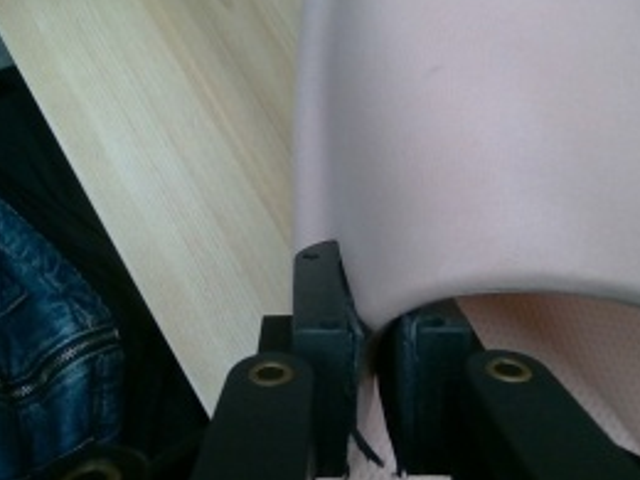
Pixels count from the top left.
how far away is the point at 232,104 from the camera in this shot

0.30 m

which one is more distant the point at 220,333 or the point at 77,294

The point at 77,294

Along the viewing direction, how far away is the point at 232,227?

0.29 m

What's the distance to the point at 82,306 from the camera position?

0.34 m

